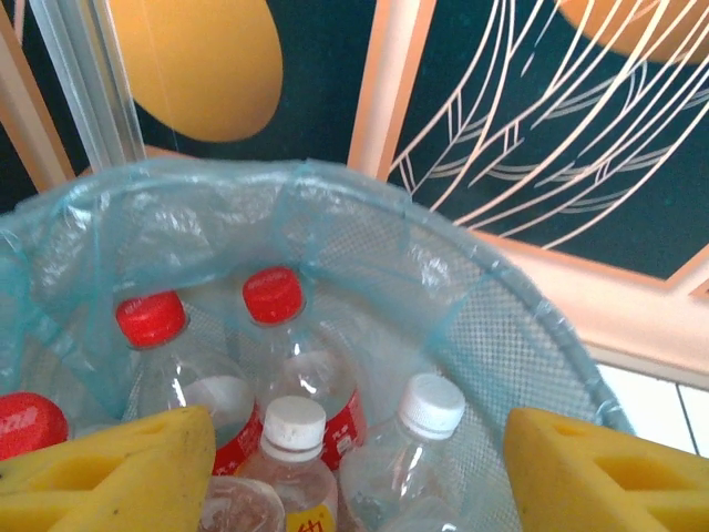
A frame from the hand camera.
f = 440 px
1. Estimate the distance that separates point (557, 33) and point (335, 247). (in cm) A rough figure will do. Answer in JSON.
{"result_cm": 24}
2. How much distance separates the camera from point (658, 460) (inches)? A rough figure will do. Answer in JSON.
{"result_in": 3}
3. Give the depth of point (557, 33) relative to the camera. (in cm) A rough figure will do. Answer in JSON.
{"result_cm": 31}
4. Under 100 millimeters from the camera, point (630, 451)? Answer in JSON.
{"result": true}
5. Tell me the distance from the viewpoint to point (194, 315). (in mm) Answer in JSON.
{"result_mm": 232}
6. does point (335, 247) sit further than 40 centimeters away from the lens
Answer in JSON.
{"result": false}
